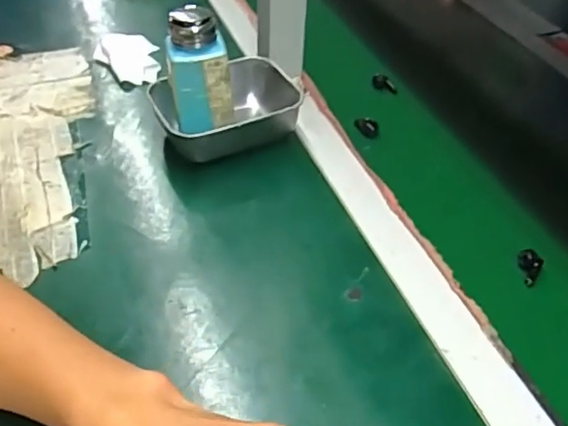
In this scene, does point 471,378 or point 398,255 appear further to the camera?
point 398,255

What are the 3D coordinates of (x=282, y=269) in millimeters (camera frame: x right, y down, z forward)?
(-1, 45, 462)

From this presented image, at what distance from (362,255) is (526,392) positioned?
155 mm

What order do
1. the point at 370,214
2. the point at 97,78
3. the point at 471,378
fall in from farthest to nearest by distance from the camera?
the point at 97,78 → the point at 370,214 → the point at 471,378

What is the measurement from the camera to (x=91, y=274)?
1.473 feet

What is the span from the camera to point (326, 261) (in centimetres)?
46.0

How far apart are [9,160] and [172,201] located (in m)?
0.165

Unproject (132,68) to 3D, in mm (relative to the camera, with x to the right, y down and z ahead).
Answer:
(-173, -165, 654)

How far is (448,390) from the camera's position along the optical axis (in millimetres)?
381

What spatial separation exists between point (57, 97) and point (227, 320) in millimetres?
349

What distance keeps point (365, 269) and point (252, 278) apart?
0.297 feet

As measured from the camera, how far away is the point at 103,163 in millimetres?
550

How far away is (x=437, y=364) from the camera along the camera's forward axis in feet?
1.305

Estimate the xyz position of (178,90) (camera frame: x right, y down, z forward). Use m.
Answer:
(-0.094, -0.109, 0.508)

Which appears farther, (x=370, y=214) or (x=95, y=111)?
(x=95, y=111)

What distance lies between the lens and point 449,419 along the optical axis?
364mm

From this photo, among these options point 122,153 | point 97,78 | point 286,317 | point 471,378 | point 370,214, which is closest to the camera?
point 471,378

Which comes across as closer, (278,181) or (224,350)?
(224,350)

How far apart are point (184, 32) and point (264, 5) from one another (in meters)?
0.447

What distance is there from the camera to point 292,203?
521mm

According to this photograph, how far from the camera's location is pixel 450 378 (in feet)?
1.277

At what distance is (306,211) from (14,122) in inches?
12.67

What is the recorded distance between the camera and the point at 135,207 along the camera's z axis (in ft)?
1.682
